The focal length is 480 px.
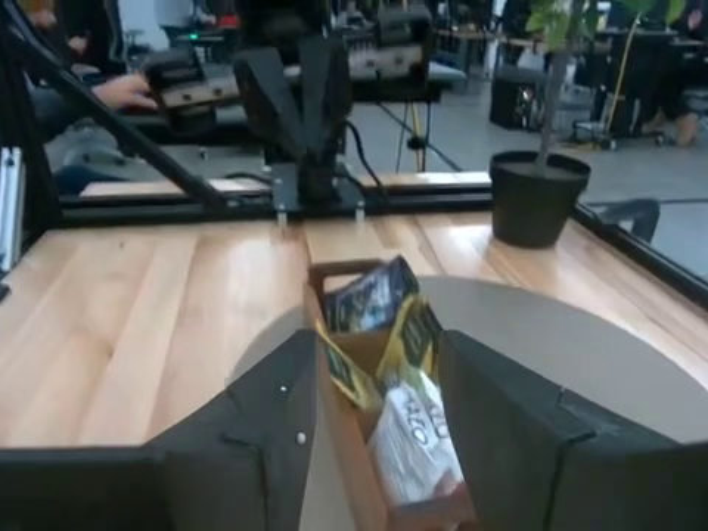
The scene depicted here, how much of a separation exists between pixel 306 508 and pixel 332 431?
0.163 ft

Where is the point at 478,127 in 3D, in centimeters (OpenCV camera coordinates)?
(116.8, -129.5, 455.2)

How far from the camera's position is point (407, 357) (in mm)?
311

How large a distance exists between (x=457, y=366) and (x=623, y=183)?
3943mm

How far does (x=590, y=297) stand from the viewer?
0.515 m

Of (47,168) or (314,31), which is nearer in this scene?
(314,31)

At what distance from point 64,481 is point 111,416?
0.357m

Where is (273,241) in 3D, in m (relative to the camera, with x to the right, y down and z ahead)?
(-0.102, -0.031, 0.605)

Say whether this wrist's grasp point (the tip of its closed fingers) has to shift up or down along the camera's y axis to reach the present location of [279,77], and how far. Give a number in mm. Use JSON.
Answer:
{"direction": "up", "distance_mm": 132}

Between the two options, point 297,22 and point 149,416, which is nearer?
point 297,22

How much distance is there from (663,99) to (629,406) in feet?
16.101

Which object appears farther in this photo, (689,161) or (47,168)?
(689,161)

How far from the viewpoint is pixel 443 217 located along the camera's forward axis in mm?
694

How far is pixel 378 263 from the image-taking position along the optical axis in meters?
0.421

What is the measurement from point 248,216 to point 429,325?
414mm

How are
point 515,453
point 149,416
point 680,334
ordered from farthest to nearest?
point 680,334 > point 149,416 > point 515,453

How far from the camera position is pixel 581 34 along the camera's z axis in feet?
1.666

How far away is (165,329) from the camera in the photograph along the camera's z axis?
0.437 m

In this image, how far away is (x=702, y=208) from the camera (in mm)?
3082

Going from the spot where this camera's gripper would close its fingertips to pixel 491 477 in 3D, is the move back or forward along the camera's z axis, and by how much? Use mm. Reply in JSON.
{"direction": "back", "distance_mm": 29}

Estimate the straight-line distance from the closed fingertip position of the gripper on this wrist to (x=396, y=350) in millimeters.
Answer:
221

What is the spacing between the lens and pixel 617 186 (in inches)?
134.74

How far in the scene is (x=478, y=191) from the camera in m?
0.750

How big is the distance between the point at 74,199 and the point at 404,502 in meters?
0.623

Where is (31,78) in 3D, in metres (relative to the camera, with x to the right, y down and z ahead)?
(-0.382, -0.221, 0.553)

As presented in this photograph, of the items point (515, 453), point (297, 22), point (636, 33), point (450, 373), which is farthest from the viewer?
point (636, 33)

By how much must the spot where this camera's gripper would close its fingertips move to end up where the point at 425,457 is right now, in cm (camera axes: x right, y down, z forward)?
(2.8, 7.4, 12.3)
